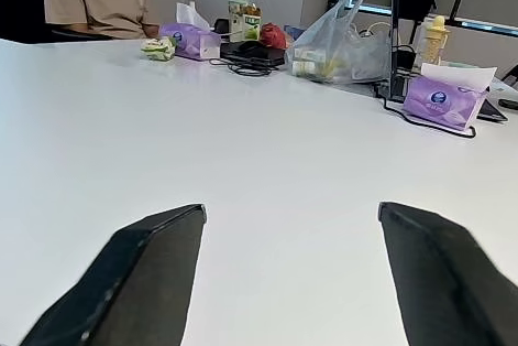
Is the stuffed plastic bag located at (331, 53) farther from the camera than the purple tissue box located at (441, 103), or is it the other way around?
the stuffed plastic bag

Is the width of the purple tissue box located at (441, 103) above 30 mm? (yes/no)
yes

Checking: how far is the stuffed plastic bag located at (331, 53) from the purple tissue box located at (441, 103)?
303 mm

